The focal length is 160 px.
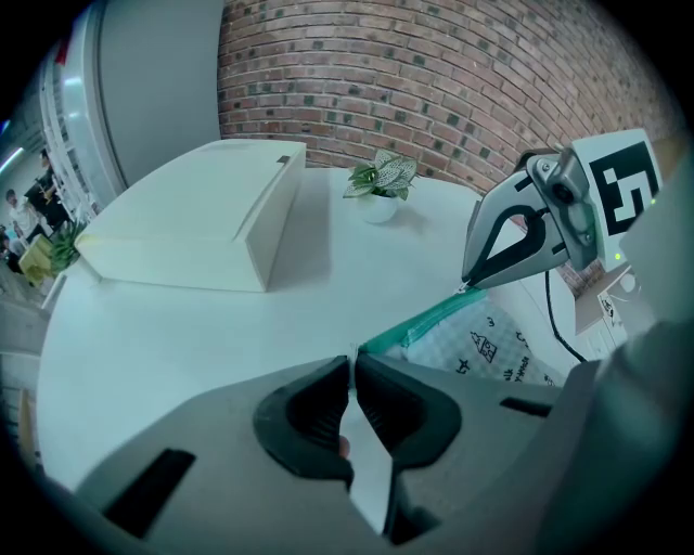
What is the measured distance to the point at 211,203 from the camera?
0.098 m

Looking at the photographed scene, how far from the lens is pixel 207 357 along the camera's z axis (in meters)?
0.089

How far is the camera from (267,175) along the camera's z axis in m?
0.139

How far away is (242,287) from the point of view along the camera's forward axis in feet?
0.392

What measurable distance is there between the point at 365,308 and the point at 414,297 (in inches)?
2.06

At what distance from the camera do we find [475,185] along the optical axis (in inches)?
22.82

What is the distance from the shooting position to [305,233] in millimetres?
184

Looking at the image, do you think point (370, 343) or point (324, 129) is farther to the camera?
point (324, 129)

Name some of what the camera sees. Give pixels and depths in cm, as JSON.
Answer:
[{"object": "potted plant", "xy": [378, 184], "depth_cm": 17.2}, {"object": "cream box", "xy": [206, 217], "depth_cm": 8.8}]

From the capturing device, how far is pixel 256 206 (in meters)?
0.105

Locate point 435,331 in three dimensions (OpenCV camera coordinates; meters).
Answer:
(0.067, 0.042, 0.115)

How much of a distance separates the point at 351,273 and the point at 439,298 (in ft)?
0.310

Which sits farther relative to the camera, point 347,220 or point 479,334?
point 347,220

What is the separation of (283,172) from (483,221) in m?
0.202

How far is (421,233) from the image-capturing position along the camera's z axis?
0.750 ft

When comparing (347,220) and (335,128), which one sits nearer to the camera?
(347,220)

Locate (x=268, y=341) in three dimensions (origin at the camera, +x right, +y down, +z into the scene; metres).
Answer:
(-0.057, 0.047, 0.106)

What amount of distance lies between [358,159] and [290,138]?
0.328 meters
